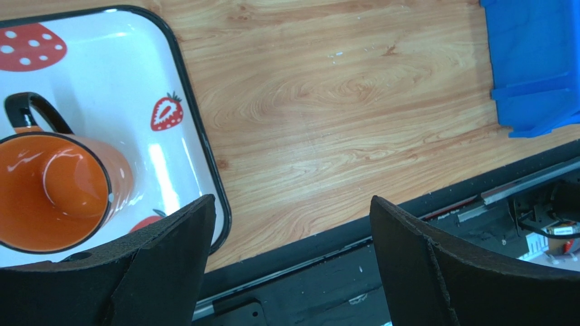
Say whether the strawberry-printed tray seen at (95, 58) is left of the gripper. (yes/no)
Yes
Say whether the orange mug is left of the gripper. (yes/no)
Yes
